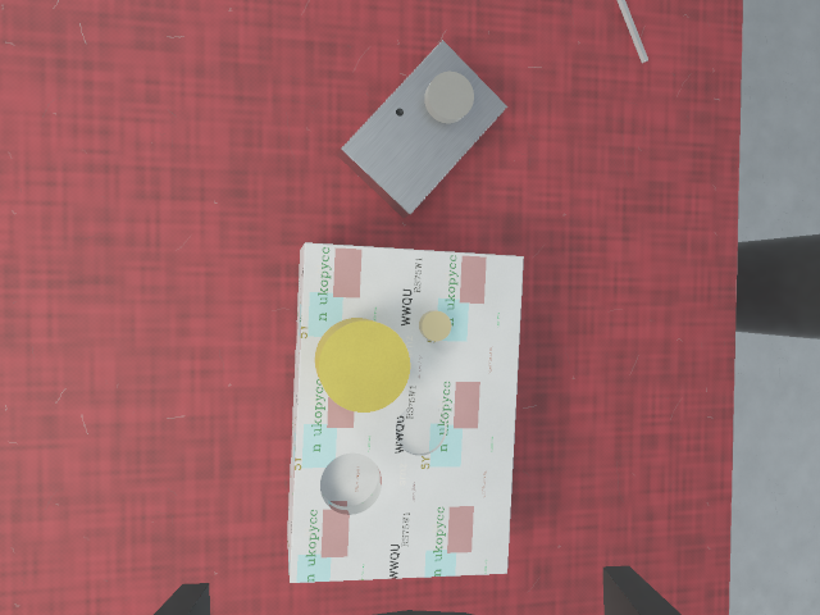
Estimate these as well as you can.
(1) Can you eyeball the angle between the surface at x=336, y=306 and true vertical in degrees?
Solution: 90
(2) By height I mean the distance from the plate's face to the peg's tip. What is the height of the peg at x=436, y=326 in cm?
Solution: 0.7
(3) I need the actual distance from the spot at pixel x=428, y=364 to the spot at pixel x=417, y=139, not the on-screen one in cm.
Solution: 12.1
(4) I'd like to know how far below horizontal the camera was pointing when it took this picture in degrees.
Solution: 78
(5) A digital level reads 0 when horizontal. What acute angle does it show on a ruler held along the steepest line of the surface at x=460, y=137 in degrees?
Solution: 0
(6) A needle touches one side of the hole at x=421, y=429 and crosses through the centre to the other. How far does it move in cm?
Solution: 2.5
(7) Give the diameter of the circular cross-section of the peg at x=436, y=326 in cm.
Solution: 1.4
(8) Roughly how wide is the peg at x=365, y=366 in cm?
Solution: 3.8
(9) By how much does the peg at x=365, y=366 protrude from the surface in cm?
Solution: 2.8
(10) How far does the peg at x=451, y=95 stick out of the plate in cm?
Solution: 0.8
